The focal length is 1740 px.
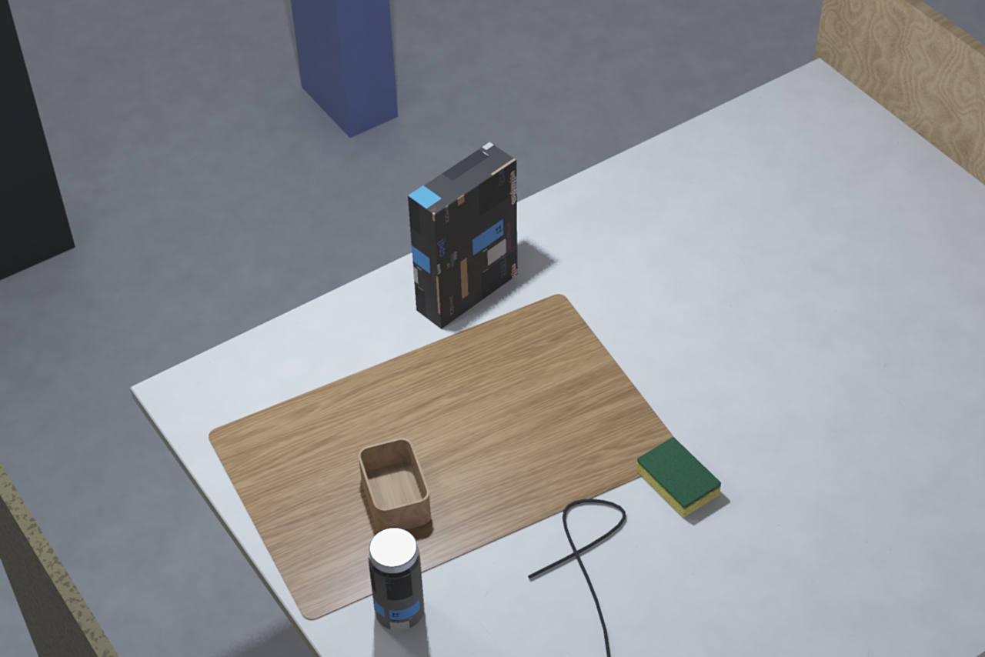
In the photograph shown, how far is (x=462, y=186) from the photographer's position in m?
2.451

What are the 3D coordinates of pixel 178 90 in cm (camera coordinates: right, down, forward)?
(-79.6, -60.3, 439.8)

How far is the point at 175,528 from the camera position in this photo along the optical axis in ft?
11.377

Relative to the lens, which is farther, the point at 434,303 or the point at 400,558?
the point at 434,303

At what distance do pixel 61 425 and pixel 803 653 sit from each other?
1965mm

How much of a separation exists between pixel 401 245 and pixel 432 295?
1.469 meters

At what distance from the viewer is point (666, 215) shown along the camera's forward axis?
274.3 centimetres

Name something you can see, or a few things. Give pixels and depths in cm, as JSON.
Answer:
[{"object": "sponge", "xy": [679, 476], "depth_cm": 235.5}, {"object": "box", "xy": [464, 234], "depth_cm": 249.3}]

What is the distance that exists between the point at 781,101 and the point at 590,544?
3.214 ft

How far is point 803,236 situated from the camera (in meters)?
2.706

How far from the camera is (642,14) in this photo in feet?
15.014

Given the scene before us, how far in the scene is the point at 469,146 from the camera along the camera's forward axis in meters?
4.232

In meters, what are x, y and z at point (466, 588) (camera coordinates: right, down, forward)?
(-0.034, 0.340, 2.273)

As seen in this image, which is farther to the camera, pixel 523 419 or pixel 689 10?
pixel 689 10

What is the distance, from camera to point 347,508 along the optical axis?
2.361 m

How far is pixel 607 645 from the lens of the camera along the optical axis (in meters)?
2.201

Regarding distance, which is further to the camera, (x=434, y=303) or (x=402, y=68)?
(x=402, y=68)

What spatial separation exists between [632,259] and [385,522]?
2.062 feet
